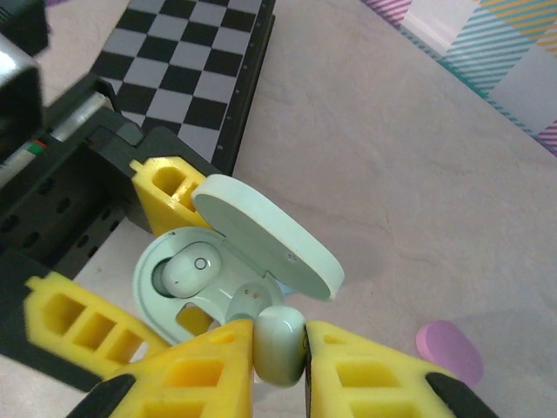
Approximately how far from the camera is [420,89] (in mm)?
477

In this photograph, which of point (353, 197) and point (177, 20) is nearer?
point (353, 197)

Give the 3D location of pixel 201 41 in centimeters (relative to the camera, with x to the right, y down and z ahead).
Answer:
(-8.9, -20.5, 41.4)

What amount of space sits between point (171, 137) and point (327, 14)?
49.6cm

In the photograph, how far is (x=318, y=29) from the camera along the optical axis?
509 mm

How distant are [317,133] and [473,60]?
0.27 meters

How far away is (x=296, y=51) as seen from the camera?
0.48 meters

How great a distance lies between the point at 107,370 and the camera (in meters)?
0.10

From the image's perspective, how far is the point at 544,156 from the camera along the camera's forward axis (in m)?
0.45

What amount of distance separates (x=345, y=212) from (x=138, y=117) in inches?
9.60

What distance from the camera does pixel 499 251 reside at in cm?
38.0

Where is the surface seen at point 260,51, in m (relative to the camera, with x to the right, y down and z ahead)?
(-0.017, -0.195, 0.419)

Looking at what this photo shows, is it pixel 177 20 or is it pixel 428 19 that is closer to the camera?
pixel 177 20

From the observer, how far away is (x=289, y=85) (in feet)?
1.49

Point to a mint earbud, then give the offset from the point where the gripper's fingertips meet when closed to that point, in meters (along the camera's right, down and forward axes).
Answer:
(278, 341), offset (0.000, -0.003, -0.008)

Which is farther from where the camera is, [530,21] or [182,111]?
[530,21]

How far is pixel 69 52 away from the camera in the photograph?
0.44 metres

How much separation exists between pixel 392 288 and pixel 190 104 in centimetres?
29.0
